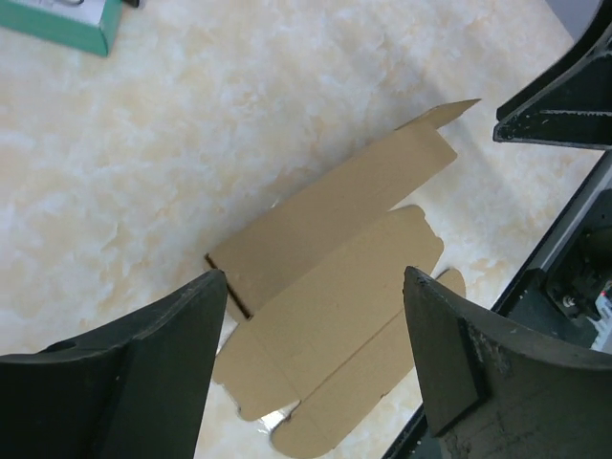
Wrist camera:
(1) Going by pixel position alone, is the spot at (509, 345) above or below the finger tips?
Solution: The spot at (509, 345) appears below the finger tips in the camera image.
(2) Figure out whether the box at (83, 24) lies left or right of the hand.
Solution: Confirmed: left.
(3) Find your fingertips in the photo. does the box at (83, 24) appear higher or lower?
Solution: The box at (83, 24) is higher in the photo.
